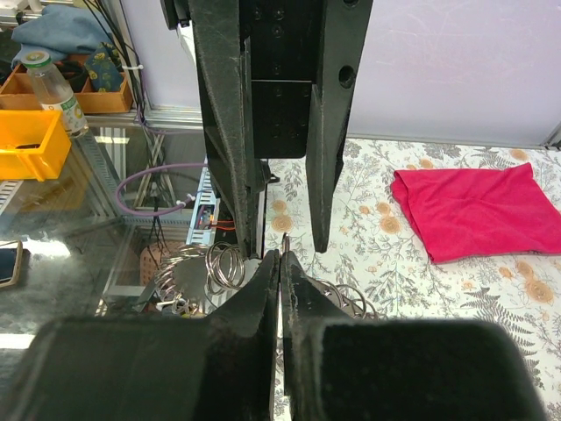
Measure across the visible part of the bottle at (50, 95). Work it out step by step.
Actual span ≈ 6.6 cm
Endpoints: (38, 102), (70, 85)
Span in the image = √((70 − 38)² + (102 − 85)²) = 36 px
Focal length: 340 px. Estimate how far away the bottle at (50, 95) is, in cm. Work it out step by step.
Distance from the camera = focal length × actual span ÷ span in the image = 340 × 6.6 ÷ 36 = 62.3 cm
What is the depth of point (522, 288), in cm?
57.1
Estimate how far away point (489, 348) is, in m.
0.032
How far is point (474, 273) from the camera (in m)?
0.585
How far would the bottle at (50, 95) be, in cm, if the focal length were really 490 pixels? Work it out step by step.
Distance from the camera = focal length × actual span ÷ span in the image = 490 × 6.6 ÷ 36 = 89.8 cm
